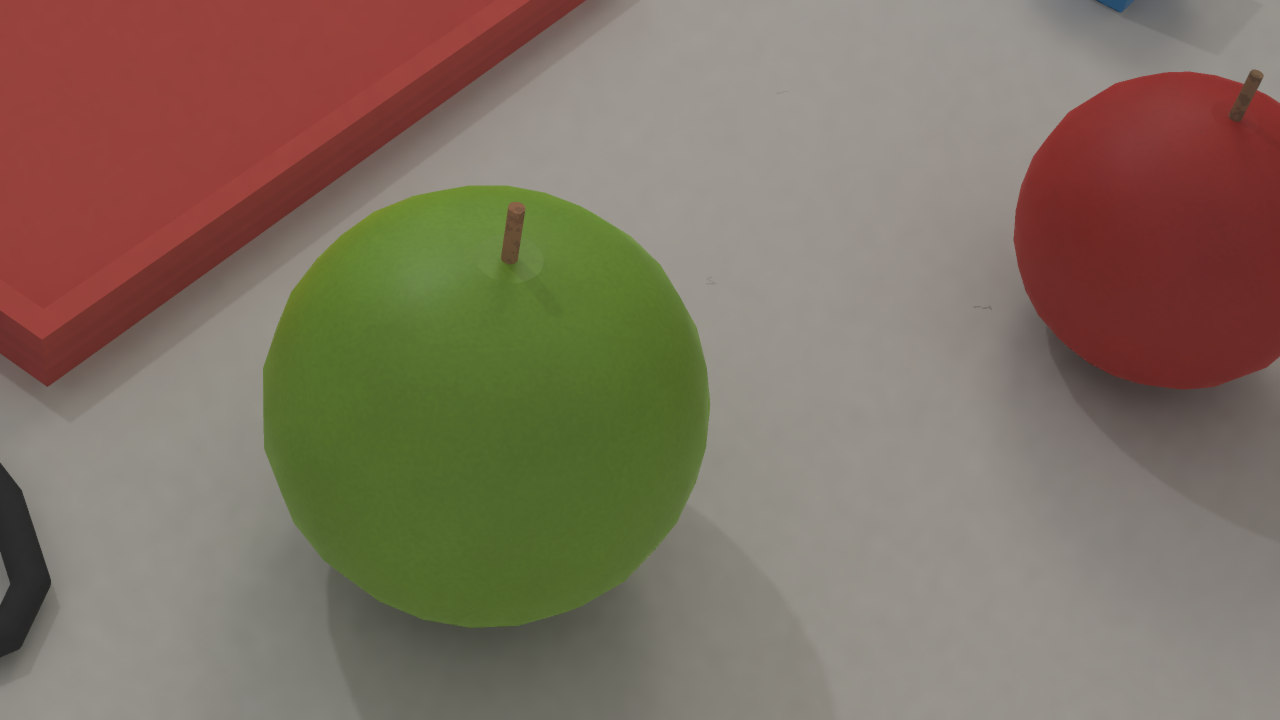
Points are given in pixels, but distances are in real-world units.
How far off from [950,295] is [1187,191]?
0.062 m

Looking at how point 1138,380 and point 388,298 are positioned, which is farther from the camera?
point 1138,380

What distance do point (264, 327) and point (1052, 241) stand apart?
0.148 metres

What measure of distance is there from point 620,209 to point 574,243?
0.104 metres

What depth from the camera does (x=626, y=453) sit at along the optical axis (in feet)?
0.875

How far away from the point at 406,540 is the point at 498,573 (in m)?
0.014

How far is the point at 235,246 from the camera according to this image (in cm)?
35.2

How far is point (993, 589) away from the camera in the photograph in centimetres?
32.6

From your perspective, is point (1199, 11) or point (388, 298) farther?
point (1199, 11)

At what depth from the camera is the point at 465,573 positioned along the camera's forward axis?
0.267 meters

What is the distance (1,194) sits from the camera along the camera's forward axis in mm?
349

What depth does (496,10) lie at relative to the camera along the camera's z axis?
39.8cm

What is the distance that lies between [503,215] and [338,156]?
10.0 centimetres

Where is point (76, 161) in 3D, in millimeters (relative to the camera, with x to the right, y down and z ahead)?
(-111, -39, 359)

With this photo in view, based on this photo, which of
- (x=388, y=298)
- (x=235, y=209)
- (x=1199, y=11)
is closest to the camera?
(x=388, y=298)

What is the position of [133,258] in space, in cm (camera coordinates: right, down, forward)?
(-9.2, -1.8, 33.1)

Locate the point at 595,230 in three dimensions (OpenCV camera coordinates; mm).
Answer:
(-7, -20, 282)

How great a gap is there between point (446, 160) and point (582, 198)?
30mm

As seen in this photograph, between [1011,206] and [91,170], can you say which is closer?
[91,170]

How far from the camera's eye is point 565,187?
381mm

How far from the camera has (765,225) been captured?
383 millimetres

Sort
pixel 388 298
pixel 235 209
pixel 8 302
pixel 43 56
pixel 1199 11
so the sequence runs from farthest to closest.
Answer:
pixel 1199 11 > pixel 43 56 > pixel 235 209 > pixel 8 302 > pixel 388 298

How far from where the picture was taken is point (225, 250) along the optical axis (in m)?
0.350
